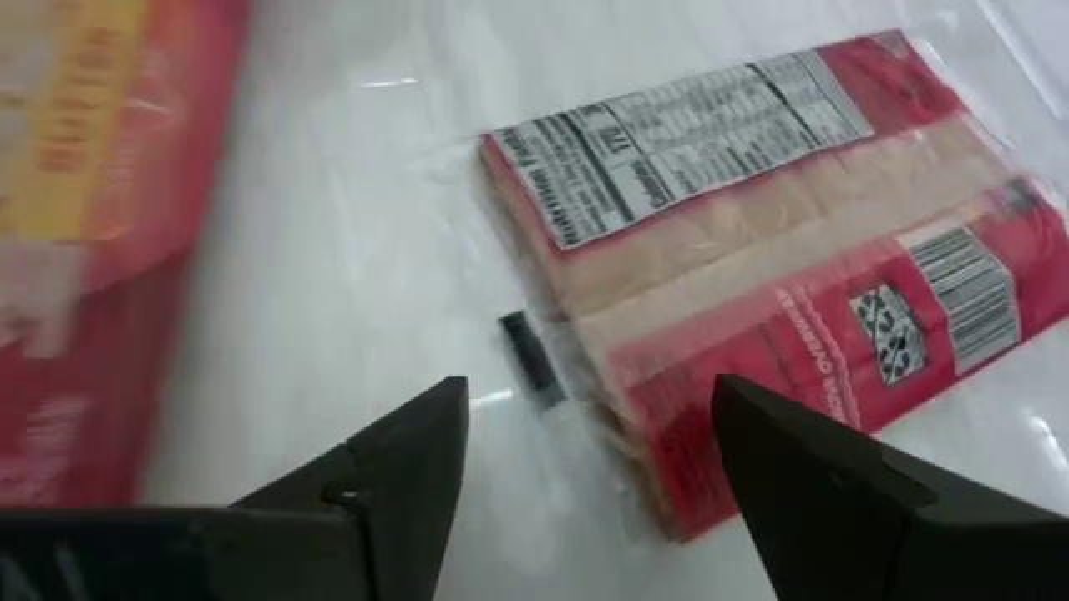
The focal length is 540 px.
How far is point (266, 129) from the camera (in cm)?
13.2
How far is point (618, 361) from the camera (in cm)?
11.6
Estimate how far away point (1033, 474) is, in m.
0.147
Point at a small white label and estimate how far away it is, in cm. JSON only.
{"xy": [613, 159], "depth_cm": 13.6}
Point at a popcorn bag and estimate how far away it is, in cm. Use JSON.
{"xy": [789, 231], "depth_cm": 13.7}
